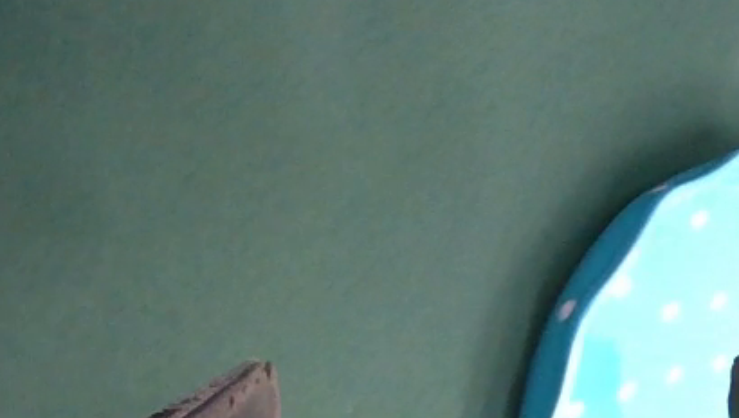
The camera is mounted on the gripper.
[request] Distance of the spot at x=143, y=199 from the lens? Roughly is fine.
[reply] 181mm.
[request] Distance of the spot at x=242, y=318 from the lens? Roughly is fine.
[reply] 201mm.
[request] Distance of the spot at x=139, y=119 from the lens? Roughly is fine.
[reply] 176mm.
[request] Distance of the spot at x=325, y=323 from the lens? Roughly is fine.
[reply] 216mm.
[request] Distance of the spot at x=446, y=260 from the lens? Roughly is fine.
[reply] 234mm.
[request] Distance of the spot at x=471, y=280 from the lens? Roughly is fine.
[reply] 242mm.
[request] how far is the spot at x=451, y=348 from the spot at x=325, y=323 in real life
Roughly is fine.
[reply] 49mm.
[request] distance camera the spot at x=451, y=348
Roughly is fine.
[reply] 244mm.
